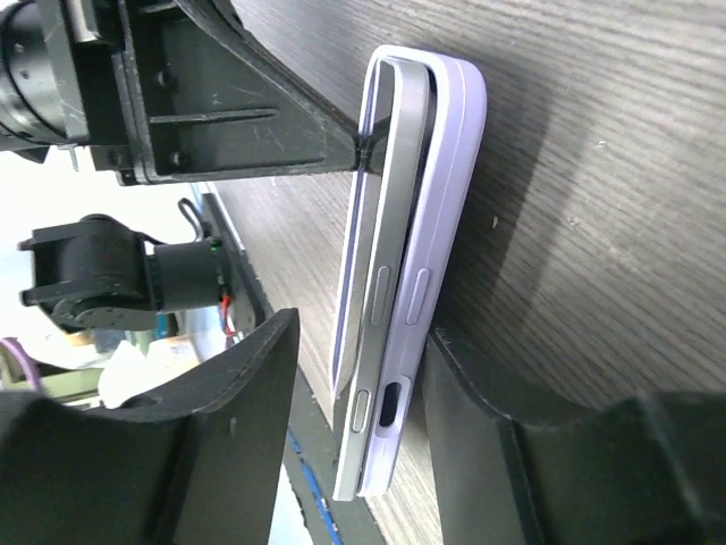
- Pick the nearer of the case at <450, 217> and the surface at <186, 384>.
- the surface at <186, 384>
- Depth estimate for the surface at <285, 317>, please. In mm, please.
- roughly 136 mm
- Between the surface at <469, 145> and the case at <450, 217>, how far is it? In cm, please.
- roughly 1.8 cm
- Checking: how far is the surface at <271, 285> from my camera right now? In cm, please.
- roughly 32.7 cm
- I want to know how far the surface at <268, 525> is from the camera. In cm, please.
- roughly 10.9 cm
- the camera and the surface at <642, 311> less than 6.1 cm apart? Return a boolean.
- false
